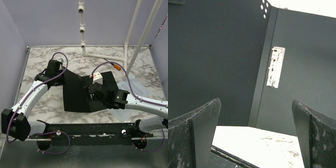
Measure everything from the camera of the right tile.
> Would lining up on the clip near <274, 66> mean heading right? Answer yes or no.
Yes
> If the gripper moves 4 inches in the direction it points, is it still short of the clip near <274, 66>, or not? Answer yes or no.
Yes
